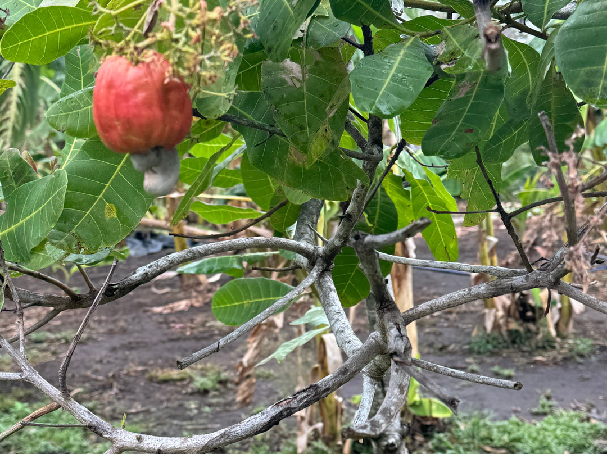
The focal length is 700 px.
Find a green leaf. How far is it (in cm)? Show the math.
Position in the image: (289, 159)
Edge pixels: (230, 111), (348, 196)
Size in pixels = sqrt((348 - 230)**2 + (196 - 111)**2) = 145 px
Actual size ~ 13.9 cm
Depth = focal length * actual size / size in pixels = 700 * 13.9 / 145 = 67.1 cm
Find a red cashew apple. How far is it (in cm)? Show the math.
Position in the image: (144, 116)
Edge pixels: (124, 58), (167, 192)
Size in pixels = sqrt((167 - 124)**2 + (192 - 58)**2) = 141 px
Actual size ~ 9.8 cm
Depth = focal length * actual size / size in pixels = 700 * 9.8 / 141 = 48.7 cm
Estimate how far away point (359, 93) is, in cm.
53.3
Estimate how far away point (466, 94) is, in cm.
58.7
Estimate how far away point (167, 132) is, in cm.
48.8
